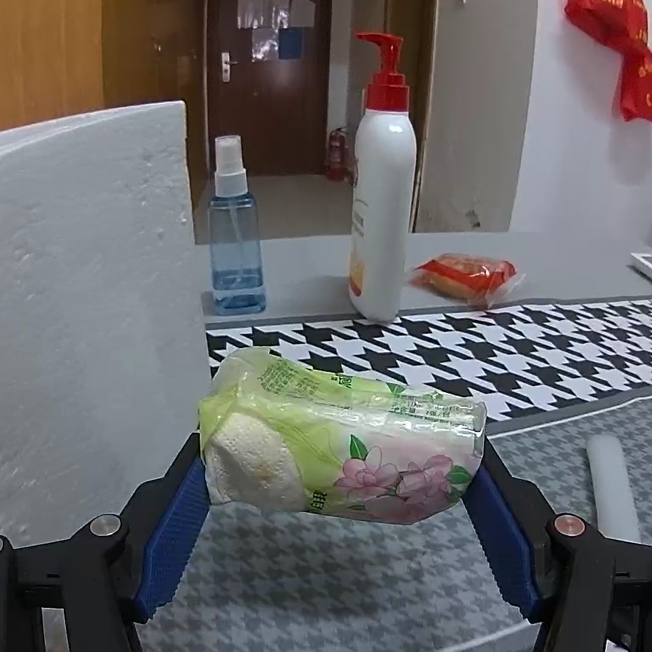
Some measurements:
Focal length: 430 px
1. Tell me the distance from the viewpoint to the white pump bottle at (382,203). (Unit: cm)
Roughly 26.7 cm.
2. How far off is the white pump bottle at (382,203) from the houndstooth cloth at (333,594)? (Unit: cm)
Roughly 22.2 cm.
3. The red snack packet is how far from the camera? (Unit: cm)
Roughly 34.2 cm.
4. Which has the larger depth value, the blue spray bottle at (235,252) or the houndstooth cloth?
The blue spray bottle.
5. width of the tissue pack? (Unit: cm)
Roughly 3.8 cm.
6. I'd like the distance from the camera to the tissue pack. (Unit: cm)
Roughly 10.2 cm.
